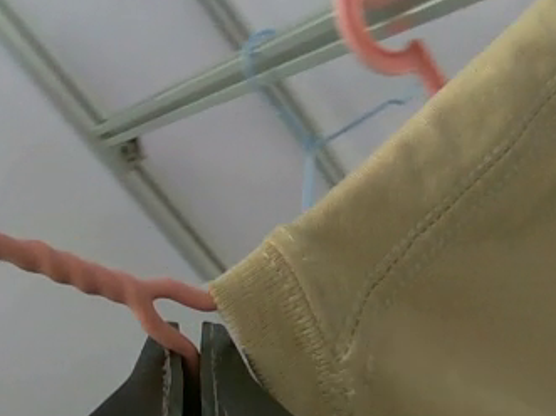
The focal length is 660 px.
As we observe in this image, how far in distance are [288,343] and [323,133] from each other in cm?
101.9

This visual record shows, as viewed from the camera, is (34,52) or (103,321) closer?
(34,52)

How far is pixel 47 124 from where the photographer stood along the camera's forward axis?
83.7 cm

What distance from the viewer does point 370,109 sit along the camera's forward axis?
1016 mm

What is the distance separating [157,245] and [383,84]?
395mm

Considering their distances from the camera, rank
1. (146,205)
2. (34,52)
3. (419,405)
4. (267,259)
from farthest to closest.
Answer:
1. (146,205)
2. (34,52)
3. (419,405)
4. (267,259)

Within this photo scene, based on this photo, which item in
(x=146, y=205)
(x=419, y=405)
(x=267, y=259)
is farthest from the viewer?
(x=146, y=205)

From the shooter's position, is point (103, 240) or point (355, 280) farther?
point (103, 240)

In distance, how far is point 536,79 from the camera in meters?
0.149

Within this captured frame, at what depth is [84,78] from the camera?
87.9 centimetres

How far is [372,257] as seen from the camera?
130 mm

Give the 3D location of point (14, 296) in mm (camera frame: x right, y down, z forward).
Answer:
(-340, 113, 812)

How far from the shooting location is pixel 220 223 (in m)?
1.010

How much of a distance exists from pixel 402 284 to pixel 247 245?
90.8 centimetres

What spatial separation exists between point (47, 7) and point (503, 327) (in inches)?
32.71

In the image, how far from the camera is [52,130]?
33.13 inches

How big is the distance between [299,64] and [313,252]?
15.71 inches

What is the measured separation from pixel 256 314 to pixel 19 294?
78.0cm

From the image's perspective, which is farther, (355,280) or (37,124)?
(37,124)

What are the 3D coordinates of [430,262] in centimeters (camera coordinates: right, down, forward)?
(3.1, 1.1, 14.0)

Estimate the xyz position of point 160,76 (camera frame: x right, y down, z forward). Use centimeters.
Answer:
(-17.1, -19.0, 95.0)

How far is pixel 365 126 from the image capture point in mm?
1049

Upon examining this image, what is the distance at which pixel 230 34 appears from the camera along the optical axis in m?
1.022
